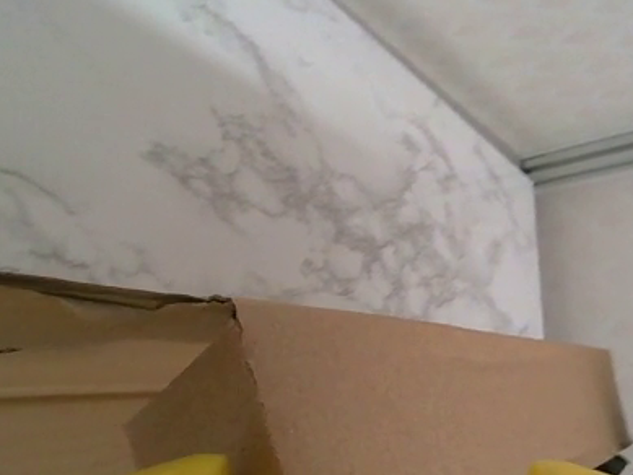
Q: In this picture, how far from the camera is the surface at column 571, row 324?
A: Somewhere near 29.4in.
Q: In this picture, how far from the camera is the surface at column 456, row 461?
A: Somewhere near 5.5in.
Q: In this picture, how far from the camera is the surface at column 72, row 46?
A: Somewhere near 11.2in.
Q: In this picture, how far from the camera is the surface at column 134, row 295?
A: Somewhere near 11.1in.
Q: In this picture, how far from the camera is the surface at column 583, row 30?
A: Somewhere near 21.0in.
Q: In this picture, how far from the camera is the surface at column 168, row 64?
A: Somewhere near 12.9in.
